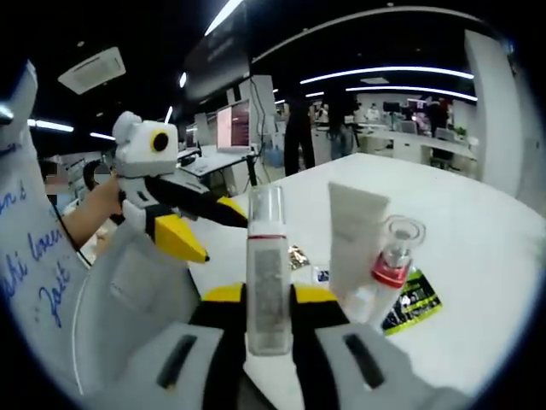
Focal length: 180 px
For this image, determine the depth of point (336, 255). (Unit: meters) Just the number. 0.170
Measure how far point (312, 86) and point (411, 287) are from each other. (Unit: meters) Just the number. 5.618
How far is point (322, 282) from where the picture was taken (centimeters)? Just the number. 26.8
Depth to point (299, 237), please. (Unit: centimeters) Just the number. 39.1
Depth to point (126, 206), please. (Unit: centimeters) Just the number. 12.2
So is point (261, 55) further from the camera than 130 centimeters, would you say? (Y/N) Y
